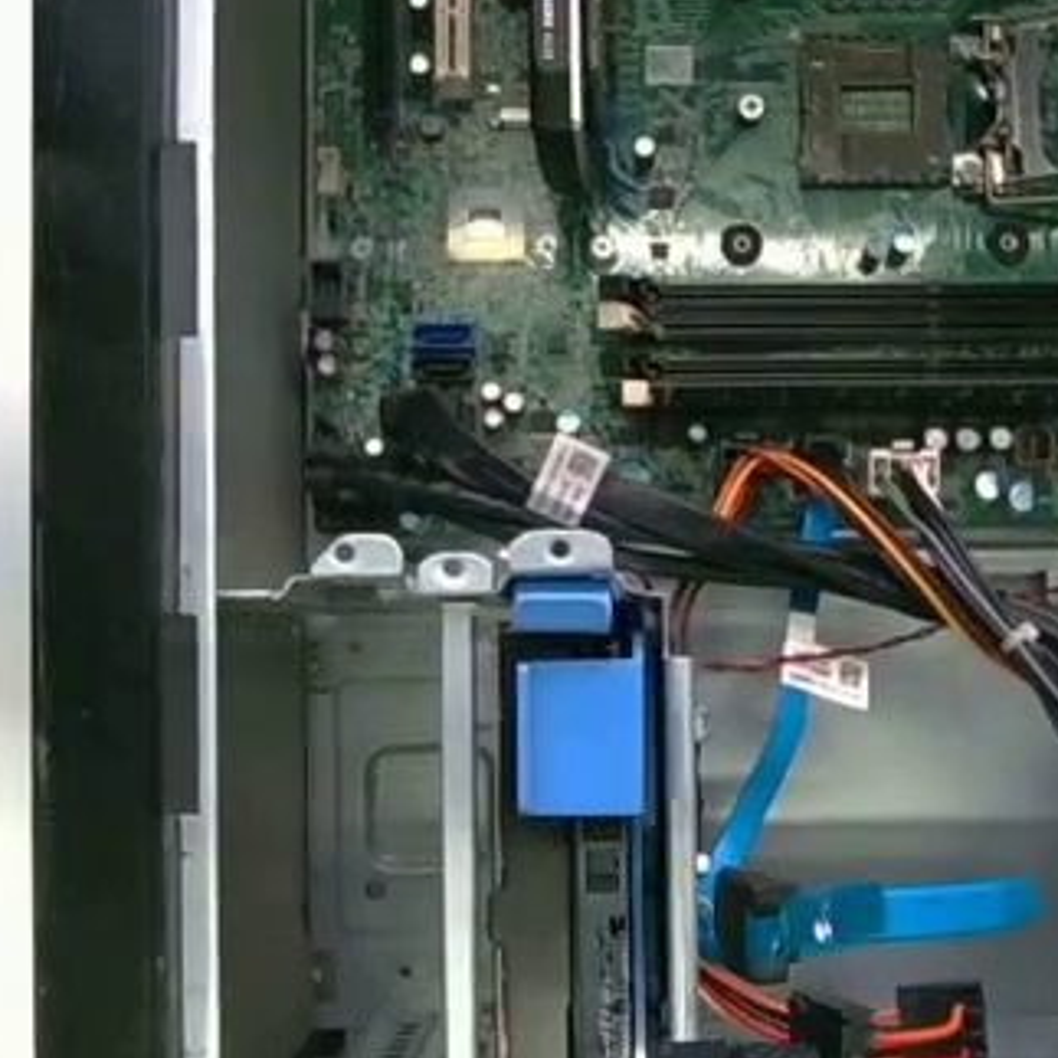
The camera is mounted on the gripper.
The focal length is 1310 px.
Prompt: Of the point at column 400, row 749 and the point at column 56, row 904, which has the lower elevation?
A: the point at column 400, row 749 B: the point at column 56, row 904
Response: A

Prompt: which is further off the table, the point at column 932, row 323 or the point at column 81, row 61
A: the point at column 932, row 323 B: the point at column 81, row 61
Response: B

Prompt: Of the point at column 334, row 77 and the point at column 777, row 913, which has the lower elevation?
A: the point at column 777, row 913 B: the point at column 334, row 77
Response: B

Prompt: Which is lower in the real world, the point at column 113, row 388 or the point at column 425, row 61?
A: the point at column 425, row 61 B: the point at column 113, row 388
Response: A

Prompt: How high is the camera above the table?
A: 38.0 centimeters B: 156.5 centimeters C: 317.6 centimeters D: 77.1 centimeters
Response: A

